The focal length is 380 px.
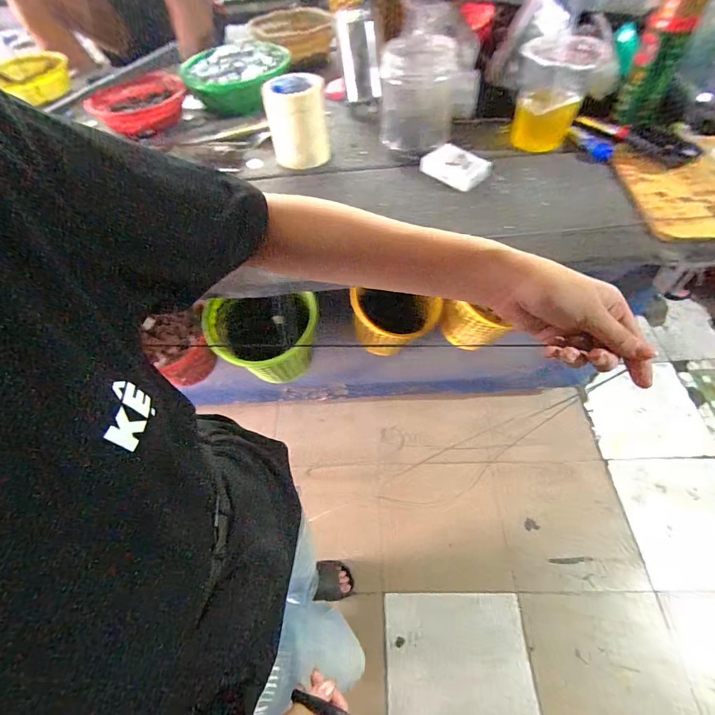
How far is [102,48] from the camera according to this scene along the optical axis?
140.4cm

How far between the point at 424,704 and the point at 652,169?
1.406 meters

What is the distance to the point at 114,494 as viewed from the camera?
373 mm

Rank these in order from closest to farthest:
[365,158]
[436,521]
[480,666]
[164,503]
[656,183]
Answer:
[164,503] → [656,183] → [365,158] → [480,666] → [436,521]

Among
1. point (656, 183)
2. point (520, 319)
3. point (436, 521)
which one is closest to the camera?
point (520, 319)

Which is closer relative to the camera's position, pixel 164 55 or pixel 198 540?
pixel 198 540

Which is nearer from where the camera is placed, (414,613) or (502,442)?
(414,613)

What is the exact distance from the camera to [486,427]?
1.568 meters

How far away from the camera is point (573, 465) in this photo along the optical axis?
147.5 centimetres

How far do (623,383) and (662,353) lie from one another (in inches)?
21.44

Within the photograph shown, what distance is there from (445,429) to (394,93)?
1.229 metres

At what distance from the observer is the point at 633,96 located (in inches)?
26.76

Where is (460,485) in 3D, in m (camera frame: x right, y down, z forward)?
(0.393, 0.490, 1.469)

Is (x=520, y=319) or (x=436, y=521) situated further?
(x=436, y=521)

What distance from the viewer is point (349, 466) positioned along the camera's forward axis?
4.976ft

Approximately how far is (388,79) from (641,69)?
0.428 metres

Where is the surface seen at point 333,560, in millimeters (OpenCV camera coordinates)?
(-80, 690, 1304)

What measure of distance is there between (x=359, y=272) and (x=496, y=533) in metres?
1.337

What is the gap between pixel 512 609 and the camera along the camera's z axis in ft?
4.037

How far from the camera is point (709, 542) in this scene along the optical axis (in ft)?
4.413

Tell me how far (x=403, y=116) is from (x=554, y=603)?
1445mm

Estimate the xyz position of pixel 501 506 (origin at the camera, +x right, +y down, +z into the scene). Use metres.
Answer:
(0.532, 0.552, 1.417)

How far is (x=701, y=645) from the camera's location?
1.181 meters
